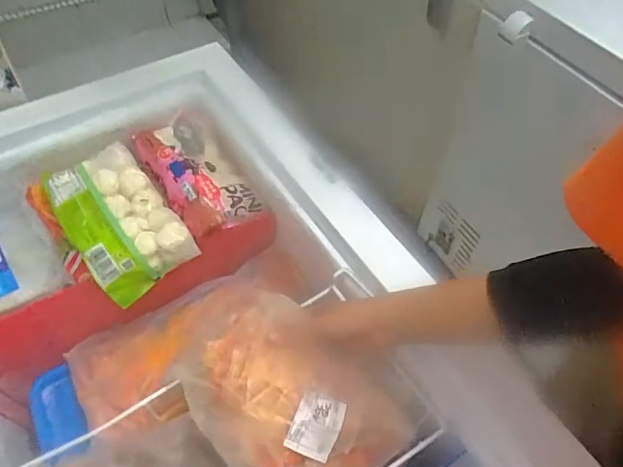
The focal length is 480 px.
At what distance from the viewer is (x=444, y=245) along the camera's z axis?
1414 mm

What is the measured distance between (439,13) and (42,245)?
0.908m

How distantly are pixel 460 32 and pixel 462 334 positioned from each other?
3.121 ft

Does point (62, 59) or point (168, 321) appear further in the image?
point (62, 59)

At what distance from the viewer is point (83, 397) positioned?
681mm

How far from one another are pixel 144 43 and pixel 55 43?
263 millimetres

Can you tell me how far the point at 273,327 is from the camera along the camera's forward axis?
0.508m

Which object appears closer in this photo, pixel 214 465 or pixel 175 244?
pixel 214 465

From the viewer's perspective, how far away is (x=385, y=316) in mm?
484

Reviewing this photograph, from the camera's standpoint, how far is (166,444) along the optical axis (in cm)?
48.8

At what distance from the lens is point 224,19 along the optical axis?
1.715 metres

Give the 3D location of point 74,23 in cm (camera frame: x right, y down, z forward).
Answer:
(-72.4, -64.4, 148.2)

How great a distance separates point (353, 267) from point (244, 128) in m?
0.336

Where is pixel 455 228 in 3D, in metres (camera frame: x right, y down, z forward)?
(0.415, -0.014, 1.361)

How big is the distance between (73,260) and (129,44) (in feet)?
3.716

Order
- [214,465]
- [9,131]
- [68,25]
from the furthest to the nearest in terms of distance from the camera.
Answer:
[68,25]
[9,131]
[214,465]

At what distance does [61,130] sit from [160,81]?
0.539 ft

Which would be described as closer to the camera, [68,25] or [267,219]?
[267,219]

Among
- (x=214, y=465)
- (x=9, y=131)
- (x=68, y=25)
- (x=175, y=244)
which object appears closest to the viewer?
(x=214, y=465)

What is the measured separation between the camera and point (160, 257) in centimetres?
64.8

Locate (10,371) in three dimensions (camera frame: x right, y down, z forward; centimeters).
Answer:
(-43.9, 20.1, 71.9)

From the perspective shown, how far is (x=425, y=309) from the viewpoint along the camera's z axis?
47.1 centimetres

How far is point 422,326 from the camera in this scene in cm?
47.9
